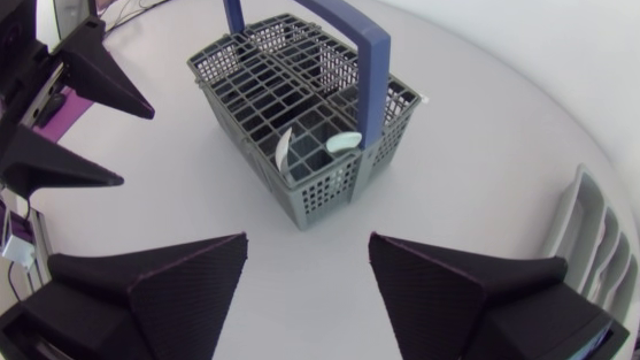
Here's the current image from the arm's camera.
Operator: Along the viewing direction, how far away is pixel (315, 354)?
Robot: 22.5 centimetres.
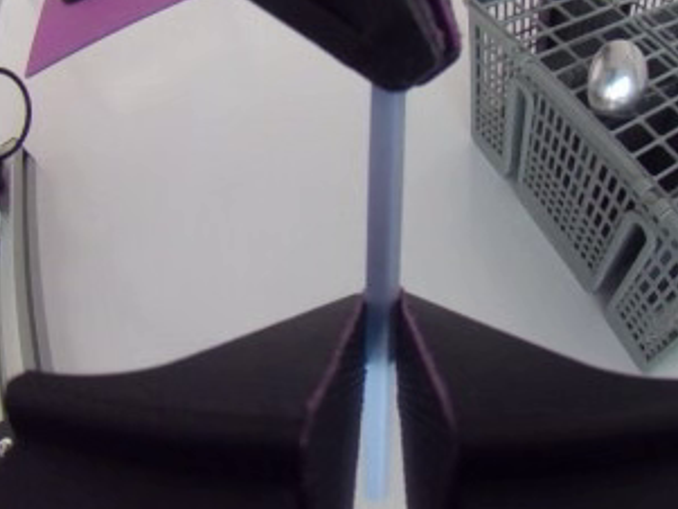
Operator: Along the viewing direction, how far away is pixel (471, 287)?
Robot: 30.3 centimetres.
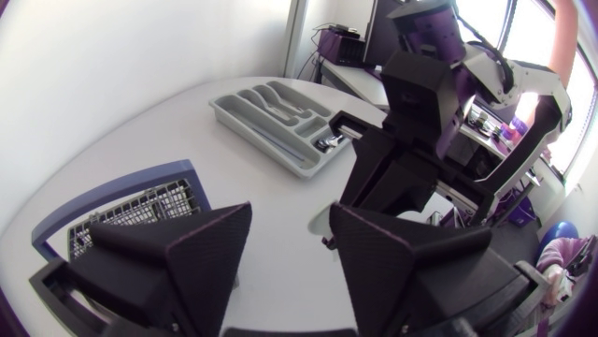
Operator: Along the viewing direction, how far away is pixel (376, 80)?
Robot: 118.3 centimetres.
